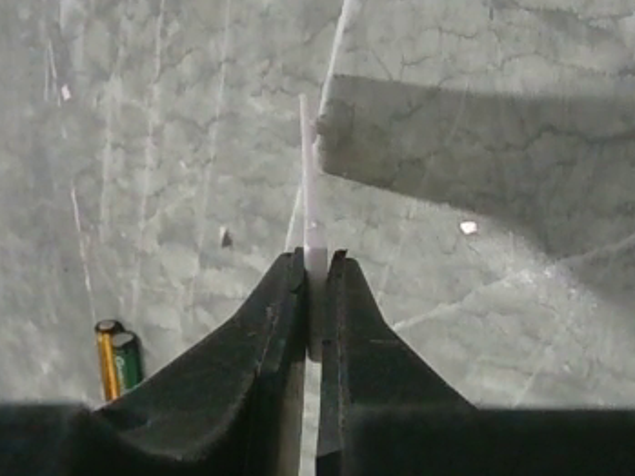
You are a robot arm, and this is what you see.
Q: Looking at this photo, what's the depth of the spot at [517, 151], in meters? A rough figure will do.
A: 0.14 m
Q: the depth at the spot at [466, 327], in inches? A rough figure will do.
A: 7 in
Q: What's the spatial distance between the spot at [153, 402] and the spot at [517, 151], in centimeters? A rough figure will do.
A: 9 cm
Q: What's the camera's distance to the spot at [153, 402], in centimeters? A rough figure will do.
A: 8 cm
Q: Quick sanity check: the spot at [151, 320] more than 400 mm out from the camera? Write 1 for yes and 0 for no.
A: 0
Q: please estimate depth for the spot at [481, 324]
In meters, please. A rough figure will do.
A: 0.17 m
